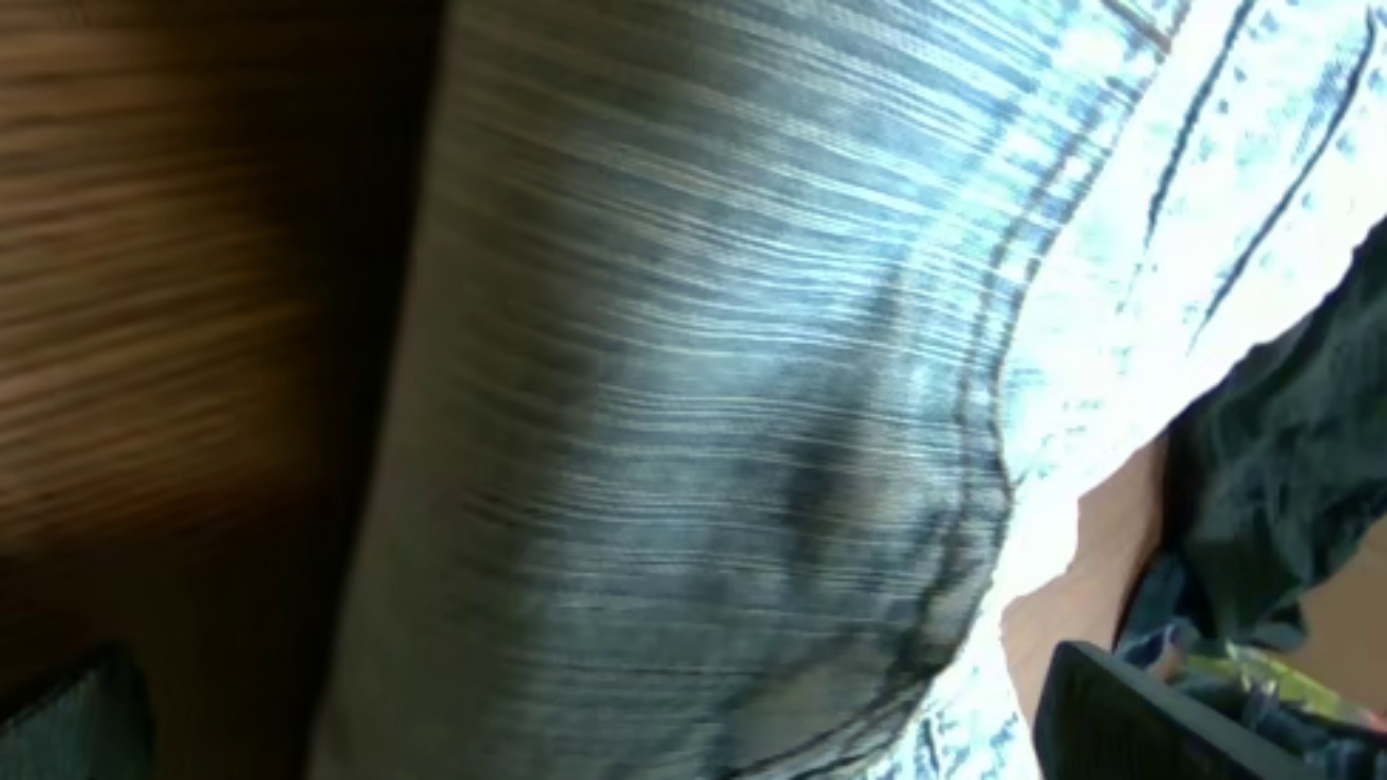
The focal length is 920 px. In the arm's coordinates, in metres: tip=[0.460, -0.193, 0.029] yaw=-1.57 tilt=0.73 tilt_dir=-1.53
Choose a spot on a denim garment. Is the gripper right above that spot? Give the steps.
Denim garment: pixel (892, 106)
Spot straight below the gripper: (592, 685)
Gap right in the image ≈ 0.021 m
Gap up in the image ≈ 0.058 m
Image right, in the arm's axes = (cos(yaw), sin(yaw)) = (cos(-1.57), sin(-1.57)) = (0.001, -1.000)
Image up, in the arm's axes = (-sin(yaw), cos(yaw)) = (1.000, 0.001)
Move = gap right × image right + gap up × image up = 0.021 × (0.001, -1.000) + 0.058 × (1.000, 0.001) = (0.058, -0.021) m
New position = tip + move = (0.460, -0.193) + (0.058, -0.021) = (0.518, -0.214) m
Distance to move = √(0.058² + (-0.021)²) = 0.062 m
Lined up (within 0.02 m)? 0.062 ≥ 0.02, so no
